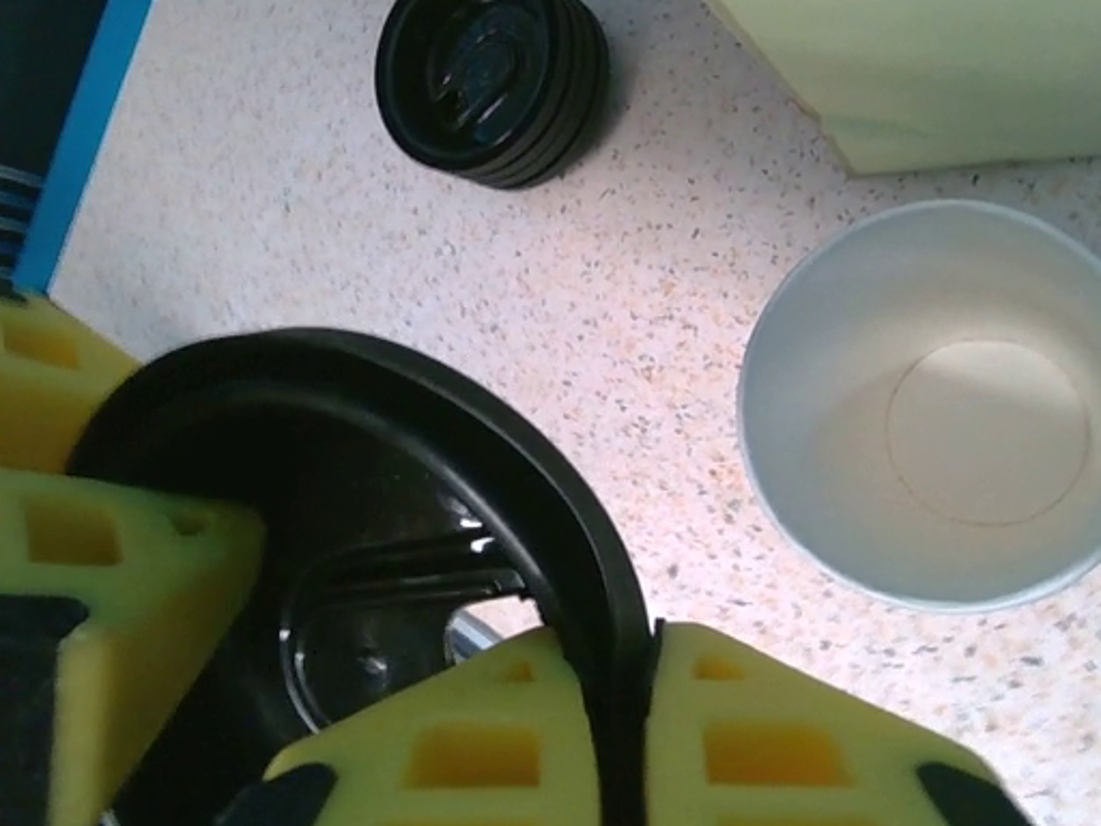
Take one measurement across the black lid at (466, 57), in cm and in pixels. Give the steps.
Real span ~ 9.6 cm
Endpoints: (386, 27), (598, 107)
Apparent span = sqrt((598 - 386)**2 + (107 - 27)**2) = 227 px
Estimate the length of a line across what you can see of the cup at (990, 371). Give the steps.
Real span ~ 8.6 cm
Endpoints: (811, 551), (1100, 262)
Apparent span = sqrt((1100 - 811)**2 + (551 - 262)**2) = 409 px
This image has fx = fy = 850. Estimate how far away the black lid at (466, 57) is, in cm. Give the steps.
Distance = focal length * real span / apparent span = 850 * 9.6 / 227 = 35.9 cm
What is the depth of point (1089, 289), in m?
0.177
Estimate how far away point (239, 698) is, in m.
0.122
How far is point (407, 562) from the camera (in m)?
0.108
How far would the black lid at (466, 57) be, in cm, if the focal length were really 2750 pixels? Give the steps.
Distance = focal length * real span / apparent span = 2750 * 9.6 / 227 = 116.3 cm
